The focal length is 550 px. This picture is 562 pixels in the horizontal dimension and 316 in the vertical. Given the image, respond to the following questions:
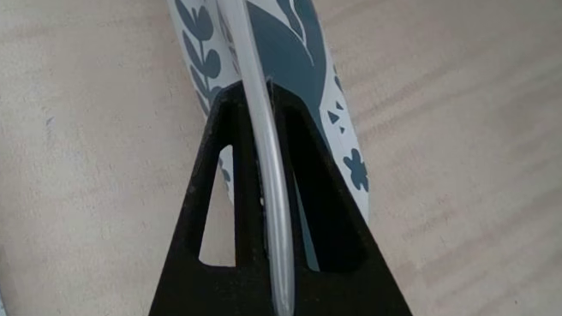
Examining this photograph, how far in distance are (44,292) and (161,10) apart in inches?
4.16

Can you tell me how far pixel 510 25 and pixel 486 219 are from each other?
0.289 ft

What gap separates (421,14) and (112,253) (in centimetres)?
15.2

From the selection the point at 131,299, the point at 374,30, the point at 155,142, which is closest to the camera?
the point at 131,299

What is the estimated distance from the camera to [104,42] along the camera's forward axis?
0.611 feet

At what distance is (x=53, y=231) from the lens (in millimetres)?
160

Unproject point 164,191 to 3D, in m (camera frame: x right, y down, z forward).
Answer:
(-0.038, 0.010, 0.174)

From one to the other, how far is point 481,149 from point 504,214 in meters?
0.02

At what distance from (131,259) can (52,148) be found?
0.146 ft

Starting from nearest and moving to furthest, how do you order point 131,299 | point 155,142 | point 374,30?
point 131,299 → point 155,142 → point 374,30

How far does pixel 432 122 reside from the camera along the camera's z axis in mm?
210

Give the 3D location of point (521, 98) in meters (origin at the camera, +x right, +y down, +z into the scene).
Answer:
(0.092, -0.024, 0.225)

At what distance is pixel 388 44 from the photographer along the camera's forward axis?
21.8 centimetres

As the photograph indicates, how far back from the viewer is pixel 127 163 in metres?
0.17

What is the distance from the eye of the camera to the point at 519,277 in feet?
0.64

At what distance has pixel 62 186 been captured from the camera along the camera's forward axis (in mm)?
166

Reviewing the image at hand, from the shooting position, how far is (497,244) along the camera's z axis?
199 mm

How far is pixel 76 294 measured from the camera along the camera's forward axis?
0.15 m

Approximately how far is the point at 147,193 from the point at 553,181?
5.77 inches

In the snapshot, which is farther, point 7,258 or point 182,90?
point 182,90

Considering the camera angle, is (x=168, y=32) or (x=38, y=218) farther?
(x=168, y=32)

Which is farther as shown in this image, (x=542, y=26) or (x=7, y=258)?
(x=542, y=26)

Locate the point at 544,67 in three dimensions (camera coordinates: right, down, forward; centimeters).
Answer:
(10.5, -3.7, 23.4)
